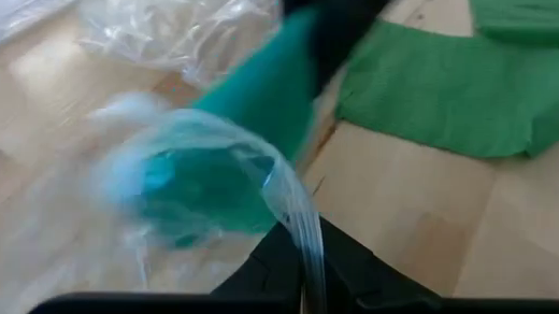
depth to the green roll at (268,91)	12.7 centimetres.
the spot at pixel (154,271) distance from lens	16.4 centimetres.
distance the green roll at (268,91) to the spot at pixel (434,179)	11.9 centimetres.
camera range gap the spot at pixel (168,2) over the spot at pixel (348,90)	3.7 centimetres.
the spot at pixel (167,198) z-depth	10.1 centimetres.
